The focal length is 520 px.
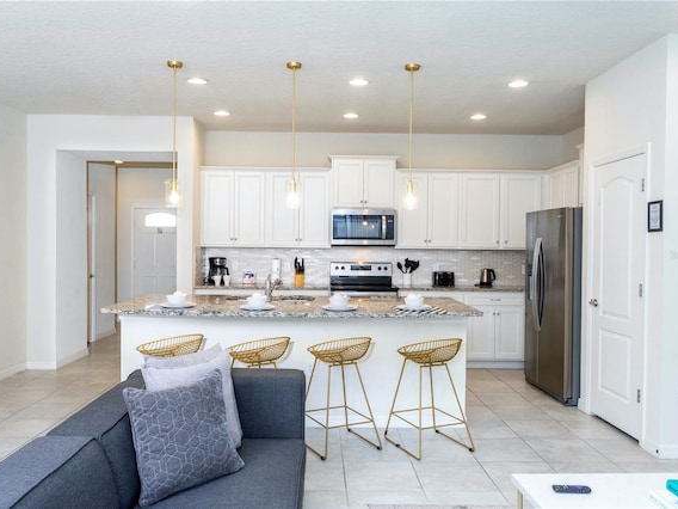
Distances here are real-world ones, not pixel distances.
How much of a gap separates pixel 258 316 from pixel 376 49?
83.8 inches

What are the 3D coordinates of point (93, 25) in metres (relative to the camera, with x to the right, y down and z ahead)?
(-1.62, -1.51, 3.43)

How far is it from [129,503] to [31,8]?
295 cm

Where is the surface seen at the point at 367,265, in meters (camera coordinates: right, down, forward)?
(0.35, 0.14, 6.67)

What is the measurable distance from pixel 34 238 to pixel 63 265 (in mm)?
440

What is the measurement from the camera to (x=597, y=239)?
14.4 ft

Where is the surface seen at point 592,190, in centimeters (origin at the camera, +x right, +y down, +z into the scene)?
(216, -54, 449)

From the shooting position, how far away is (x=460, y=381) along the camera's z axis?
4.17 metres

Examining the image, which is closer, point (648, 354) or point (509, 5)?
point (509, 5)

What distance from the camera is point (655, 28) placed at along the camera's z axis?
3464 millimetres

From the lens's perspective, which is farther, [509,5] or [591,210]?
[591,210]

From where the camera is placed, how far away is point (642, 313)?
377cm

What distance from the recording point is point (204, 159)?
6.64m

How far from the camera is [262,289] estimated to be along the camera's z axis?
607cm

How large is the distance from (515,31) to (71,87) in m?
3.87

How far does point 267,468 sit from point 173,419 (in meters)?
0.47

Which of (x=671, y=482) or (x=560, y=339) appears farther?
(x=560, y=339)

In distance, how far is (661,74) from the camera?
3.65 metres

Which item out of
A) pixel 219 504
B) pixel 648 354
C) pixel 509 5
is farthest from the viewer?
pixel 648 354

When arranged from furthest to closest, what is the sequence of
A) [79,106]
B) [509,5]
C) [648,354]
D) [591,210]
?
[79,106] → [591,210] → [648,354] → [509,5]

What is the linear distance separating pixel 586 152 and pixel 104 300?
684 cm

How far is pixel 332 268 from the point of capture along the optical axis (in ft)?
21.8

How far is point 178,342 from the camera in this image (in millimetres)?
4082
